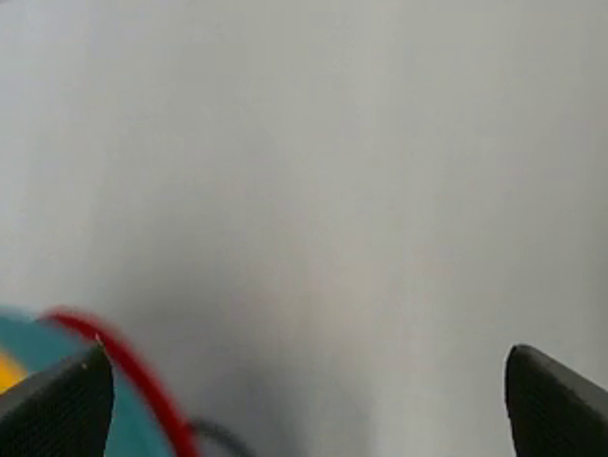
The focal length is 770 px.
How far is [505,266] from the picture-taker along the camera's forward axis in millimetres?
383

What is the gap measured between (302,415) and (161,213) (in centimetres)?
17.9

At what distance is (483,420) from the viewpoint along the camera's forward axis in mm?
370

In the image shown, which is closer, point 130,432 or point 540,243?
point 130,432

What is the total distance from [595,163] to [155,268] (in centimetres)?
28.8

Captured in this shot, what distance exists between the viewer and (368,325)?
417 millimetres

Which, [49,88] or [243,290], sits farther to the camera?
[49,88]

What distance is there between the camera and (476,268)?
0.391m

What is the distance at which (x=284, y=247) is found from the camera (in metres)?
0.461

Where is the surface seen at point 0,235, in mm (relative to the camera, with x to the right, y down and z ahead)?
(-243, 6, 618)

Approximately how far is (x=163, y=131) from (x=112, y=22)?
0.121 m

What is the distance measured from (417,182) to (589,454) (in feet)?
1.058

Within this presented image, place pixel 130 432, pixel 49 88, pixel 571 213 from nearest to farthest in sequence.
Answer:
pixel 130 432
pixel 571 213
pixel 49 88

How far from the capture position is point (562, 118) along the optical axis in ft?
1.262

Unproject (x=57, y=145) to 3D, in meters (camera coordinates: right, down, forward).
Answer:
(-0.192, -0.064, 0.604)

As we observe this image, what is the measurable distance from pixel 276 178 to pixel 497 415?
197 mm

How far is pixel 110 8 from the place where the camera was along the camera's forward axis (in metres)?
0.606

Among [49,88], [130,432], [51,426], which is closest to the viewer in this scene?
[51,426]

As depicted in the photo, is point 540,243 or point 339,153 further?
point 339,153

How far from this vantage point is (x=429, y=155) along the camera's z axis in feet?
1.382

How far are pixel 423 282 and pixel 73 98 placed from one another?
342 mm

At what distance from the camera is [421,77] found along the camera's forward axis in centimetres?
43.6

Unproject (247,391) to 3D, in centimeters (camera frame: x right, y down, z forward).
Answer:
(-3.3, 9.7, 45.1)
